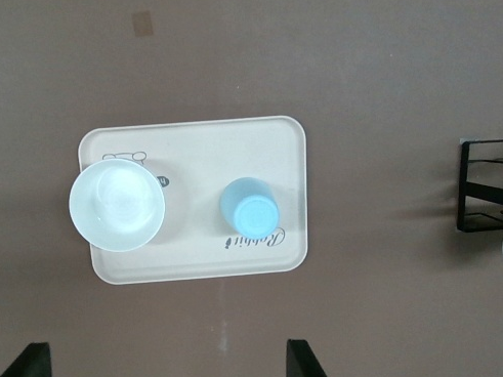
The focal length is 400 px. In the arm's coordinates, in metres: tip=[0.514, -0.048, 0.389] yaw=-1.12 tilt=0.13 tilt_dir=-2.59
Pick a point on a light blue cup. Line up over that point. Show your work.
Light blue cup: at (248, 206)
Spot straight below the gripper: (184, 181)
Error right in the picture ≈ 0.075 m
Error up in the picture ≈ -0.014 m
Picture right, in the arm's axes = (cos(yaw), sin(yaw)) = (cos(-1.12), sin(-1.12)) = (0.436, -0.900)
Picture up, in the arm's axes = (-sin(yaw), cos(yaw)) = (0.900, 0.436)
Move = error right × picture right + error up × picture up = 0.075 × (0.436, -0.900) + (-0.014) × (0.900, 0.436) = (0.020, -0.074) m
Target = tip + move = (0.514, -0.048) + (0.020, -0.074) = (0.534, -0.122) m
Length of the move = √(0.020² + (-0.074)²) = 0.077 m
Lined up to begin with (within 0.02 m)? 0.077 ≥ 0.02, so no
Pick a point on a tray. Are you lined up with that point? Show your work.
Tray: at (196, 158)
Spot straight below the gripper: (184, 181)
Error right in the picture ≈ 0.017 m
Error up in the picture ≈ 0.032 m
Picture right, in the arm's axes = (cos(yaw), sin(yaw)) = (cos(-1.12), sin(-1.12)) = (0.436, -0.900)
Picture up, in the arm's axes = (-sin(yaw), cos(yaw)) = (0.900, 0.436)
Move = error right × picture right + error up × picture up = 0.017 × (0.436, -0.900) + 0.032 × (0.900, 0.436) = (0.036, -0.001) m
Target = tip + move = (0.514, -0.048) + (0.036, -0.001) = (0.550, -0.049) m
Length of the move = √(0.036² + (-0.001)²) = 0.036 m
Lined up (within 0.02 m)? 0.036 ≥ 0.02, so no
